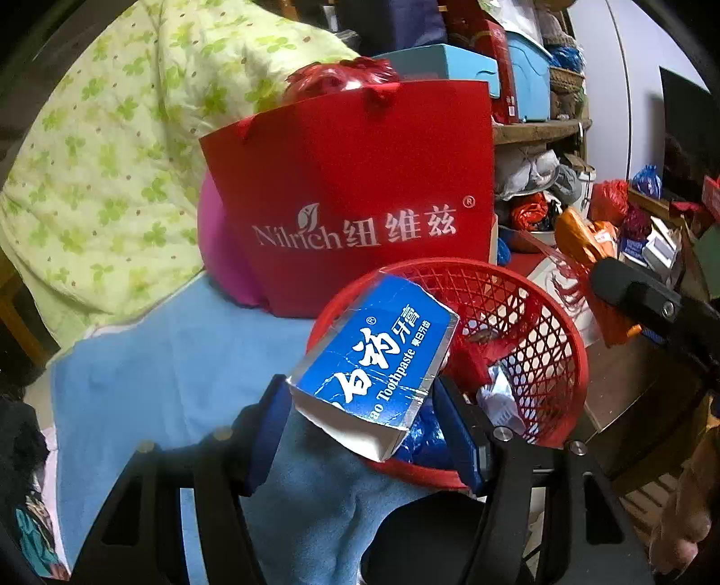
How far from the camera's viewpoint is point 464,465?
7.1 cm

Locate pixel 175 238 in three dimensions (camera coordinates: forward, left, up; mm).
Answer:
(766, 621, 234)

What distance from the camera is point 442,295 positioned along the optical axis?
310 millimetres

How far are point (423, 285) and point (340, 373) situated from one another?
0.22m

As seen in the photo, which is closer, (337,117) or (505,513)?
(505,513)

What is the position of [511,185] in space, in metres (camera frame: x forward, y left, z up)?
(0.895, -0.612, 0.486)

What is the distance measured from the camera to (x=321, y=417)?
4.11 inches

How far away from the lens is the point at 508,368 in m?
0.27

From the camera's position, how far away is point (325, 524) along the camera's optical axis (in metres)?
0.21

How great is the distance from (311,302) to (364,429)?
0.32 m

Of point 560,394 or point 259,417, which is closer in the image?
point 259,417

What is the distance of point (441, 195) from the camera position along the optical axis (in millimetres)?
253

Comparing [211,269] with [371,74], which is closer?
[371,74]

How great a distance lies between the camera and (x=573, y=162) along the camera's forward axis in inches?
42.98

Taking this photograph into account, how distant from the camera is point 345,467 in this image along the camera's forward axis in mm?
257

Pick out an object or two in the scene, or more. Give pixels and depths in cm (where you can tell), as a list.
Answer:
- green floral quilt (99,158)
- red mesh basket (545,317)
- blue cloth (180,351): 46.0 cm
- red paper bag (360,189): 24.7 cm
- blue toothpaste box (374,360): 11.5 cm

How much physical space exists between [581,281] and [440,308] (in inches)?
2.95

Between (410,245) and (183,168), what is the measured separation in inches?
32.99
